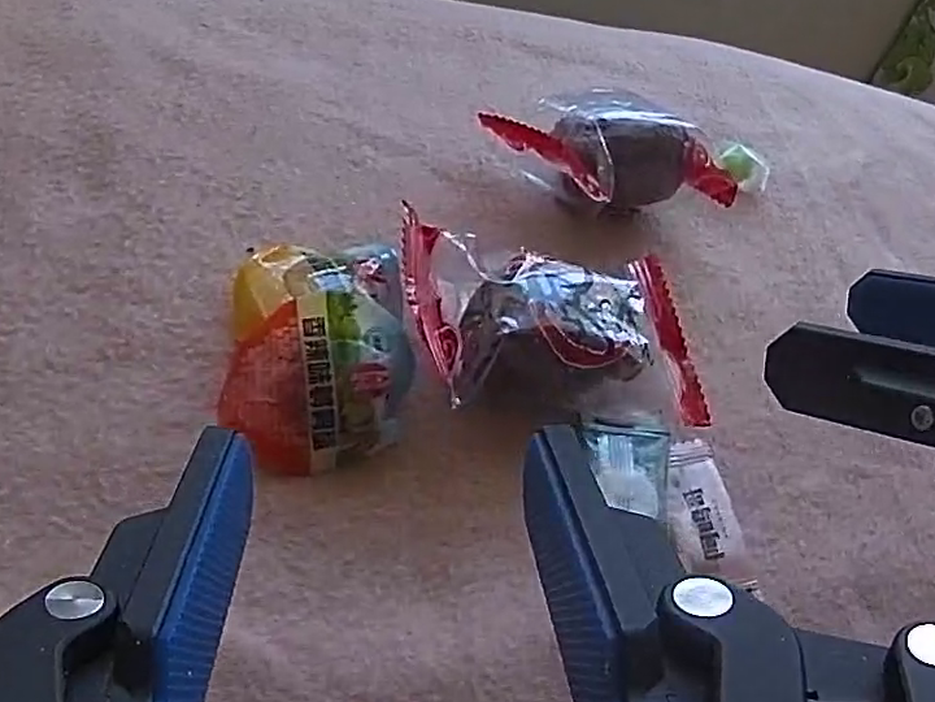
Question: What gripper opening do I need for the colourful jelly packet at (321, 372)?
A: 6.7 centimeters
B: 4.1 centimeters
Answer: B

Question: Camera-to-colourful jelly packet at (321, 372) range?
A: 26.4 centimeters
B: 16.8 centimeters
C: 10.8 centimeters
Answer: B

